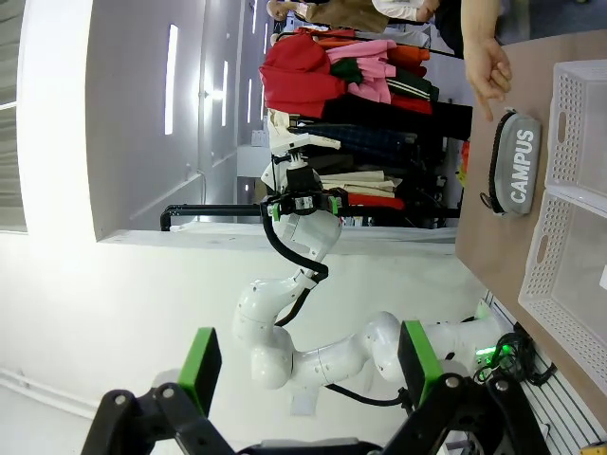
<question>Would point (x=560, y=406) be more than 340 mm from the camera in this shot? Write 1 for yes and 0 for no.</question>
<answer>1</answer>
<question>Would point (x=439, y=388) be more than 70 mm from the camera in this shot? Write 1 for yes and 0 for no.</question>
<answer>1</answer>
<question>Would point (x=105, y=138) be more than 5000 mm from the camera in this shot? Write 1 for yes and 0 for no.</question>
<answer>0</answer>
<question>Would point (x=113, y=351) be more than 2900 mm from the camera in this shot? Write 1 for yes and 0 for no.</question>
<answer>0</answer>
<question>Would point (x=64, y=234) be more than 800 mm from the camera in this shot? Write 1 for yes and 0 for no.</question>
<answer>1</answer>
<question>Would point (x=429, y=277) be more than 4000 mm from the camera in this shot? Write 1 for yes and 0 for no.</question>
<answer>0</answer>
